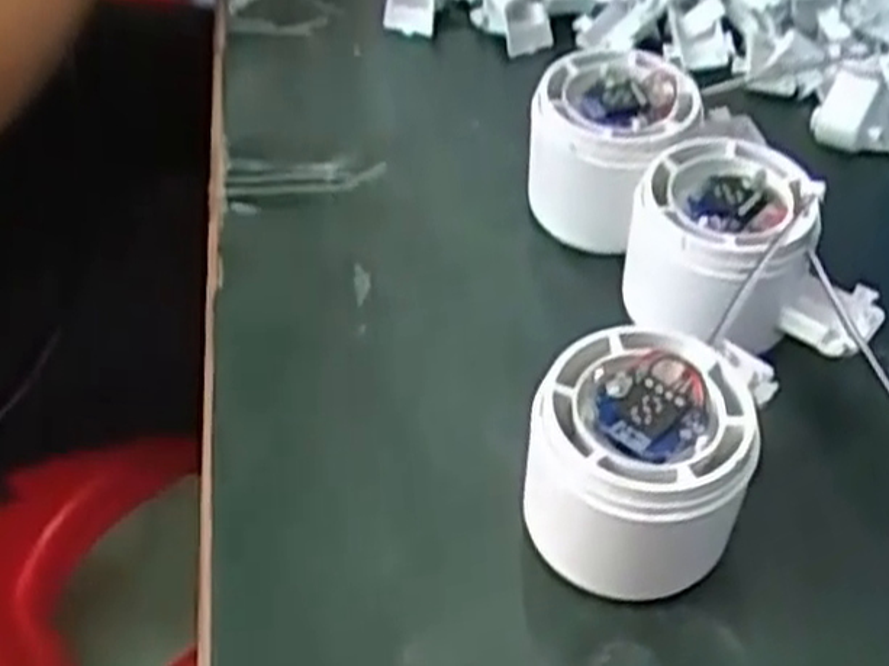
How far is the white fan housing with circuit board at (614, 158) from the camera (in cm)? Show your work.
Edge pixels: (614, 49), (614, 255)
Actual size ≈ 7.5 cm
Apparent size = 255 − 49 = 206 px
Focal length ≈ 1150 px
Depth = focal length × actual size ÷ apparent size = 1150 × 7.5 ÷ 206 = 41.9 cm
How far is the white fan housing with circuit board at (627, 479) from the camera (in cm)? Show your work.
Edge pixels: (640, 327), (640, 601)
Actual size ≈ 7.4 cm
Apparent size = 601 − 327 = 274 px
Depth = focal length × actual size ÷ apparent size = 1150 × 7.4 ÷ 274 = 31.1 cm
